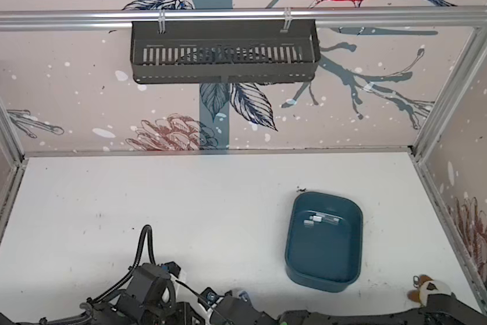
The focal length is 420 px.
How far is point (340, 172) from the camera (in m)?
1.20
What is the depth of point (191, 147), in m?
1.28
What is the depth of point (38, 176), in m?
1.20
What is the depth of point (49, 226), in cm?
108.0
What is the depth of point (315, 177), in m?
1.17
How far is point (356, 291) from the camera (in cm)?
94.9
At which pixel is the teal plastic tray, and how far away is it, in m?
(324, 232), 1.060 m
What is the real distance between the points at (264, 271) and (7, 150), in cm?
80.8
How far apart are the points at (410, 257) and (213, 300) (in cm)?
53.4
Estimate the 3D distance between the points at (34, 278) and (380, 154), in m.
0.99
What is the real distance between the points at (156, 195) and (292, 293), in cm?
43.4
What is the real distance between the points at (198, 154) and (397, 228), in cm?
58.0
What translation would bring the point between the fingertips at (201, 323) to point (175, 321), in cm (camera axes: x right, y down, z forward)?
-4.9, -3.2, -9.1
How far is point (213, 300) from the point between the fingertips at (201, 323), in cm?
14.2
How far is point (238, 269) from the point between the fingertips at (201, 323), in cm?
16.5
